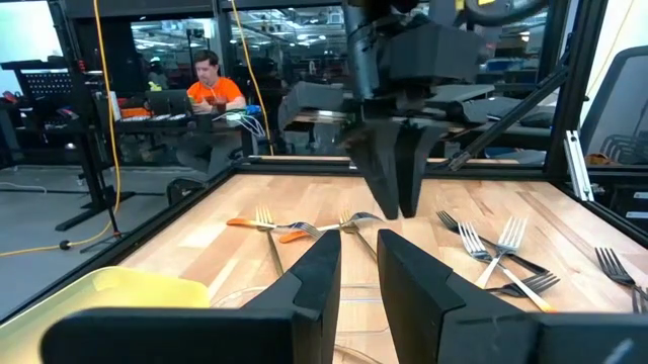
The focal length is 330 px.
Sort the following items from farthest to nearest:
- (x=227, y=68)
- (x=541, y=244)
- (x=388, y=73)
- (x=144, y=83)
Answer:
(x=144, y=83)
(x=227, y=68)
(x=541, y=244)
(x=388, y=73)

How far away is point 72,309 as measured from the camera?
282 mm

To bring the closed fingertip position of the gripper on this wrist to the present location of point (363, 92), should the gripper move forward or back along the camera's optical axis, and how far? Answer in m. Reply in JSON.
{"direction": "forward", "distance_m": 0.146}

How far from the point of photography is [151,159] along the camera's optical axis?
3972 millimetres

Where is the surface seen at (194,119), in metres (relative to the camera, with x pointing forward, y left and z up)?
(2.293, 0.927, 0.463)

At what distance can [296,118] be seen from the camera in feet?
0.758

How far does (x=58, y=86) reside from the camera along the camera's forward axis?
2206mm

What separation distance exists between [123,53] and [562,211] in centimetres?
433.5

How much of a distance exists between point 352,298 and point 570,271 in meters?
0.274

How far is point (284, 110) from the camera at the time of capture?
0.803ft

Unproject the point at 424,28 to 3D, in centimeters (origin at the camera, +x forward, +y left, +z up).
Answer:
(21.9, -6.6, 10.5)

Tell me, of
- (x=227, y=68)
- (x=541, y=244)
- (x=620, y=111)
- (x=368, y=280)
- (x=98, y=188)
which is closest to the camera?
(x=368, y=280)

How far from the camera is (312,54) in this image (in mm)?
3482

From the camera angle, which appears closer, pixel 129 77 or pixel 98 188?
pixel 98 188

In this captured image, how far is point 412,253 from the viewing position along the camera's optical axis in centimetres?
8.5

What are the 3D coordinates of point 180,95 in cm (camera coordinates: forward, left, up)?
(245.7, 110.2, 68.0)

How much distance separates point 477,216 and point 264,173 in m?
0.484

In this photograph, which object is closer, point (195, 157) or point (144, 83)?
point (195, 157)

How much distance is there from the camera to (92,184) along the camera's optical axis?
2.863 m

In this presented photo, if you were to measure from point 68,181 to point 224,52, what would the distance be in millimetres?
2436

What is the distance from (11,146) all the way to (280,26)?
4070 millimetres

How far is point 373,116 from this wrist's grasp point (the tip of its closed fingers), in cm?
15.3

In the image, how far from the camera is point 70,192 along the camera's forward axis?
11.474ft

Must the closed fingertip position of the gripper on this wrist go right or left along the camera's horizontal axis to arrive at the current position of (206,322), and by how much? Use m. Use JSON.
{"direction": "left", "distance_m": 0.023}

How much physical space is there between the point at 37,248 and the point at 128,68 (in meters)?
2.202

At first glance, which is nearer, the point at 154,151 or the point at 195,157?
the point at 195,157

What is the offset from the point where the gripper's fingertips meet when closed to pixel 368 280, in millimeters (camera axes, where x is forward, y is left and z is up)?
(284, -39, -95)
